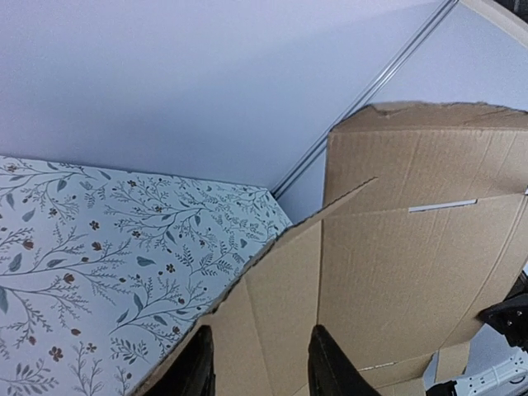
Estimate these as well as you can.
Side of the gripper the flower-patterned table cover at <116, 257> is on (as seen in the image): left
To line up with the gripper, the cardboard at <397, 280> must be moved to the left in this image.
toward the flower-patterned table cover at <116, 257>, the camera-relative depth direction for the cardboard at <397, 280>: farther
